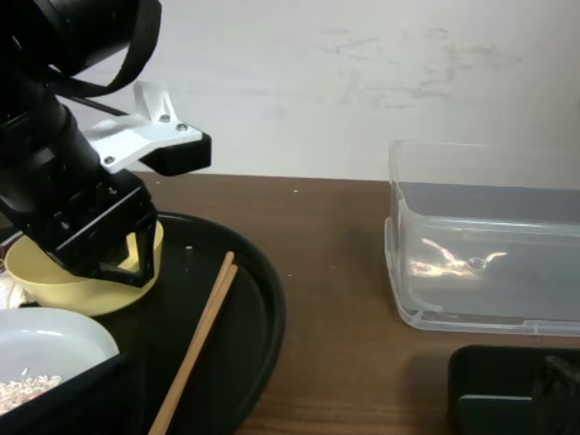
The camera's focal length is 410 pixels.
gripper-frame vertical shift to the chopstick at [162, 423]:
Down: 13.7 centimetres
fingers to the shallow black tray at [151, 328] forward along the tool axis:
19.5 centimetres
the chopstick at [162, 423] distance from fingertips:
19.9 centimetres
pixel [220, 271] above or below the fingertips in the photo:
Above
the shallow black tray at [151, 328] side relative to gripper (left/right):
Left
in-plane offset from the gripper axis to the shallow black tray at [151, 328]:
Left: 15.3 centimetres, then down: 14.4 centimetres
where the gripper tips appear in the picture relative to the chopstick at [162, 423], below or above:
Above
